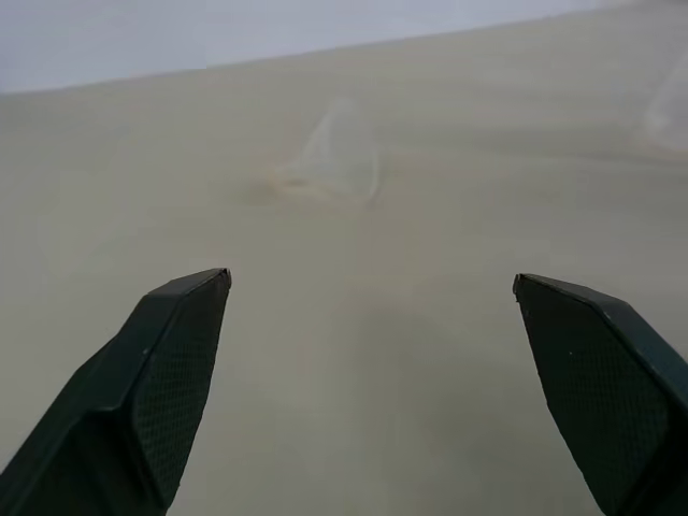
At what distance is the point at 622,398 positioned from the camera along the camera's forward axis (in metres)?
0.06

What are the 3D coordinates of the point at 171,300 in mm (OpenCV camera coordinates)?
(-29, 7, 72)

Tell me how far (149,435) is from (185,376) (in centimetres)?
1.3

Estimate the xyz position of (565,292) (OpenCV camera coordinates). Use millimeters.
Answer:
(42, 6, 80)

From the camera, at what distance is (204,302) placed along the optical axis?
84 mm

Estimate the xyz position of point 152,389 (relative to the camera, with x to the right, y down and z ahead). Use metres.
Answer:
(-0.028, 0.019, 0.061)

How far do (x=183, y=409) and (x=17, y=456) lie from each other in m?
0.02

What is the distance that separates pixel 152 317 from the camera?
0.224ft

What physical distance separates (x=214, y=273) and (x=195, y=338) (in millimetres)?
19

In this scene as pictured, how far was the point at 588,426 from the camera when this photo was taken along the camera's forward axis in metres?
0.07

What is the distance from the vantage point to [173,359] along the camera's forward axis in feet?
0.22

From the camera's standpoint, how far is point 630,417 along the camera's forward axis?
0.06 metres

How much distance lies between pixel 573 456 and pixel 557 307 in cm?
2.7

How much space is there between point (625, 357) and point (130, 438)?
7.3cm

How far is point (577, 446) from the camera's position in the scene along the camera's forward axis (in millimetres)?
75

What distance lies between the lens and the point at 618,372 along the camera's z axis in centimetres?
6.5

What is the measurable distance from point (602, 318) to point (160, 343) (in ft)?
0.23

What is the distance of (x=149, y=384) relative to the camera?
0.199ft
